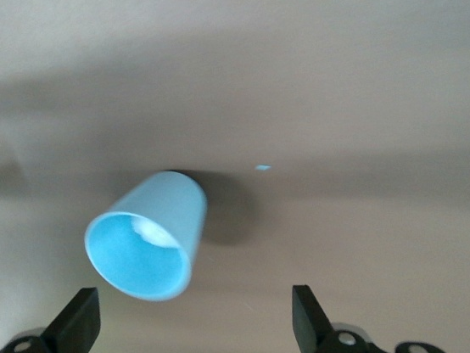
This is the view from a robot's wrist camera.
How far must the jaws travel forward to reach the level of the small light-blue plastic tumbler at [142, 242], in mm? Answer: 102 millimetres ahead.
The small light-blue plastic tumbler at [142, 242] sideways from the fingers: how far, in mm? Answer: Should be 50 millimetres to the left.
